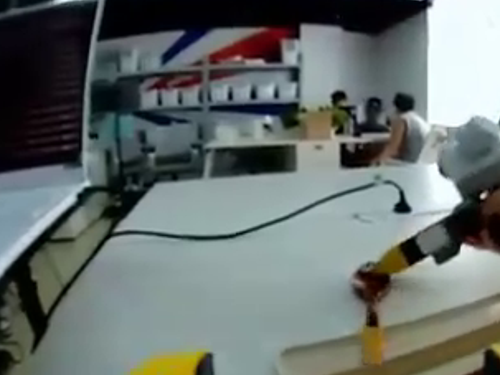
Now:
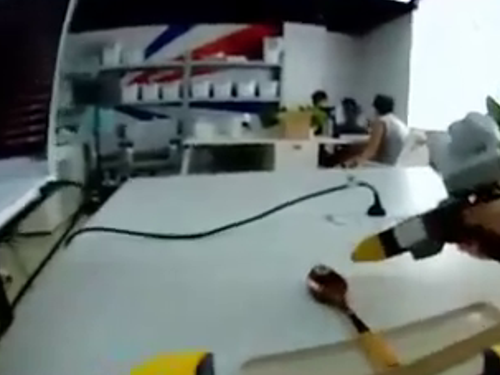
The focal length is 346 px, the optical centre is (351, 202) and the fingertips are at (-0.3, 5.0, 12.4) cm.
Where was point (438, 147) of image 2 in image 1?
[446, 151]
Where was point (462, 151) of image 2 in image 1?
[470, 153]
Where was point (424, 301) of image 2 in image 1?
[450, 293]
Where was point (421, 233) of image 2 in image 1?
[443, 238]
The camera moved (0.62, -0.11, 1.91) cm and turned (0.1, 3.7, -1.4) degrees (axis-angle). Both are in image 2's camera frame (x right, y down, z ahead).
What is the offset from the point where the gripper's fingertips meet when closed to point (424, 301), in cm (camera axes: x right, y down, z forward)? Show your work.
In image 1: (450, 293)
Lens distortion: small
With the camera's turn undone = (450, 293) rotated by (-0.1, -3.7, 1.4) degrees = (424, 294)
Parallax in y = 294 - 301 = -7 px, too small to triangulate
Depth: about 32.8 cm
Right of the camera: about 7.3 cm
Down from the camera: about 9.8 cm
Offset = (right, down, depth) - fingertips = (7.3, 9.8, 32.8) - (-0.3, 5.0, 12.4) = (7.6, 4.8, 20.4) cm
Between the fingers? no
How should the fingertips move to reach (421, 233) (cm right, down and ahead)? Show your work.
In image 1: (443, 238)
Lens distortion: small
With the camera's turn undone = (443, 238) rotated by (-0.1, -3.7, 1.4) degrees = (419, 240)
Parallax in y = 240 - 233 = 7 px, too small to triangulate
Depth: about 31.0 cm
Right of the camera = (x - centre x) * depth / focal length = (421 - 351) * 31.0 / 346 = 6.3 cm
Down from the camera = (y - centre y) * depth / focal length = (233 - 202) * 31.0 / 346 = 2.8 cm
Offset = (right, down, depth) - fingertips = (6.3, 2.8, 31.0) - (-0.3, 5.0, 12.4) = (6.6, -2.2, 18.6) cm
Between the fingers? no
